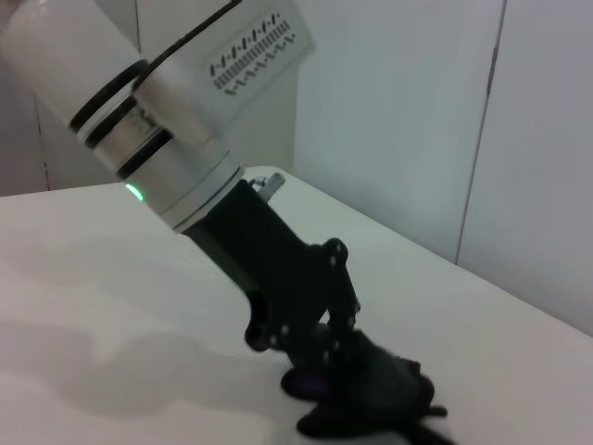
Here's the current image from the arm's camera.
Out of point column 464, row 68 and the crumpled rag seen at column 375, row 399, which is closer in?
[A] the crumpled rag seen at column 375, row 399
[B] point column 464, row 68
[A] the crumpled rag seen at column 375, row 399
Measure the straight-line distance from point column 246, row 155 to the crumpled rag seen at column 375, row 399.
[A] 1121 millimeters
[B] 10386 millimeters
[C] 4945 millimeters
[D] 2355 millimeters
[A] 1121 millimeters
Does point column 78, row 368 or point column 246, row 155 sit farther from the camera?
[A] point column 246, row 155
[B] point column 78, row 368
[A] point column 246, row 155
From the viewpoint of this shot, is point column 392, row 287 under 800 millimeters away?
[A] No
[B] Yes
[B] Yes
Tell me the distance from the camera to point column 275, row 35.
[A] 430 millimeters
[B] 286 millimeters
[B] 286 millimeters
how about point column 74, row 224, is it farther than 1000 millimeters from the camera
[A] Yes
[B] No
[B] No
For this image, is point column 454, row 82 less than 1000 millimeters away from the camera?
[A] Yes
[B] No
[A] Yes
So how far is point column 74, row 224 from point column 392, row 287?
[A] 1148 millimeters
[B] 659 millimeters
[C] 378 millimeters
[C] 378 millimeters
